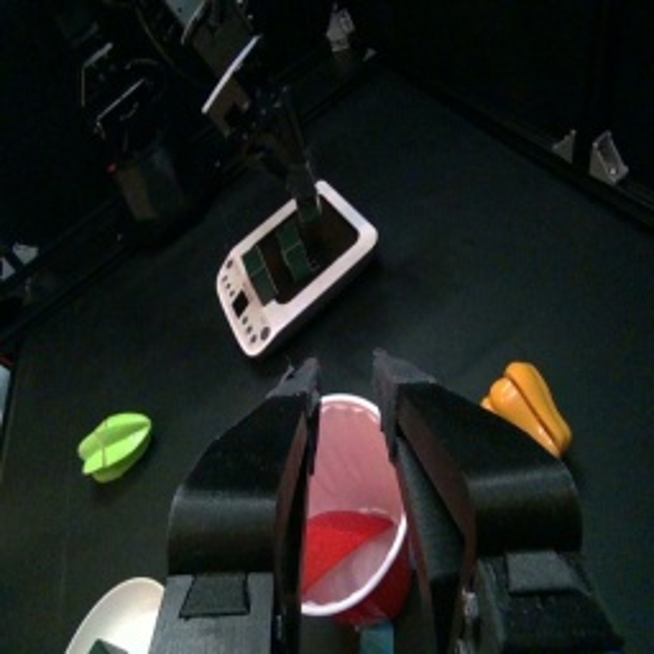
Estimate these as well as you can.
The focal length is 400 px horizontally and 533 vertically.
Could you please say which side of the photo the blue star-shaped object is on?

It's green, and on the left.

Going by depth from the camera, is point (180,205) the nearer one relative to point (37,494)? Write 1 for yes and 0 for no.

0

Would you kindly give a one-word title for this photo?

Robotics

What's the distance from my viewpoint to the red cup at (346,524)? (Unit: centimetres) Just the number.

34.2

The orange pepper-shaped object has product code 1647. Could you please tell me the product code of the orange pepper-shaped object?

Its product code is 1647.

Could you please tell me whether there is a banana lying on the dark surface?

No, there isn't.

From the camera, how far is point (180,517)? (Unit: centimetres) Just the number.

5.9

